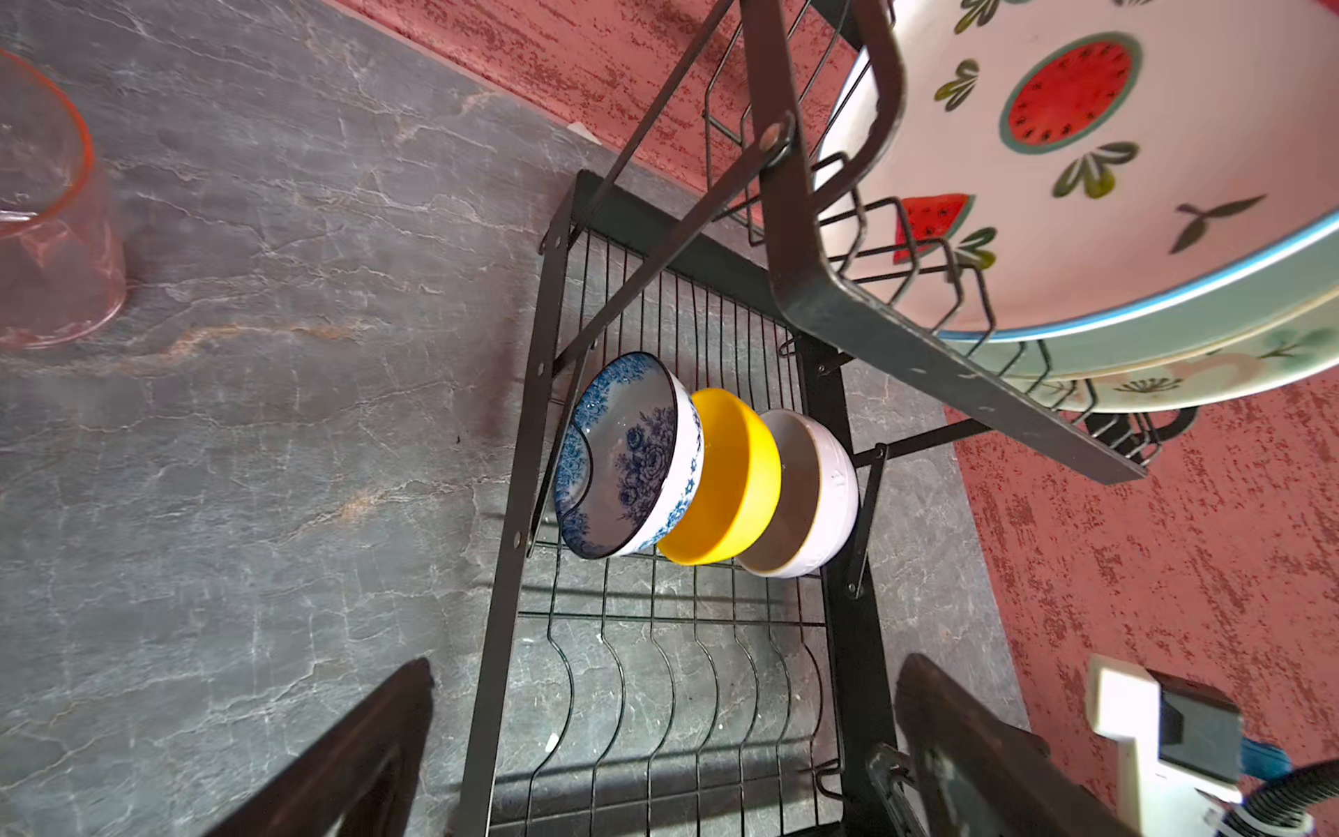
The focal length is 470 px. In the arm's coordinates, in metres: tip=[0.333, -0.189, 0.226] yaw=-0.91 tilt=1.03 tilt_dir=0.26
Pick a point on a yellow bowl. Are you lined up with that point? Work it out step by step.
Yellow bowl: at (727, 518)
Spot straight below the gripper: (441, 670)
Gap right in the picture ≈ 0.123 m
Gap up in the picture ≈ 0.072 m
Picture right, in the arm's axes = (cos(yaw), sin(yaw)) = (cos(-0.91), sin(-0.91)) = (0.614, -0.790)
Picture up, in the arm's axes = (-sin(yaw), cos(yaw)) = (0.790, 0.614)
Move = gap right × picture right + gap up × picture up = 0.123 × (0.614, -0.790) + 0.072 × (0.790, 0.614) = (0.132, -0.053) m
New position = tip + move = (0.333, -0.189) + (0.132, -0.053) = (0.465, -0.242) m
Distance to move = √(0.132² + (-0.053)²) = 0.142 m
Lined up (within 0.02 m)? 0.142 ≥ 0.02, so no
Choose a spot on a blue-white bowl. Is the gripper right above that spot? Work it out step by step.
Blue-white bowl: at (630, 460)
Spot straight below the gripper: (441, 670)
Gap right in the picture ≈ 0.095 m
Gap up in the picture ≈ 0.120 m
Picture right, in the arm's axes = (cos(yaw), sin(yaw)) = (cos(-0.91), sin(-0.91)) = (0.614, -0.790)
Picture up, in the arm's axes = (-sin(yaw), cos(yaw)) = (0.790, 0.614)
Move = gap right × picture right + gap up × picture up = 0.095 × (0.614, -0.790) + 0.120 × (0.790, 0.614) = (0.153, -0.001) m
New position = tip + move = (0.333, -0.189) + (0.153, -0.001) = (0.486, -0.190) m
Distance to move = √(0.153² + (-0.001)²) = 0.153 m
Lined up (within 0.02 m)? 0.153 ≥ 0.02, so no
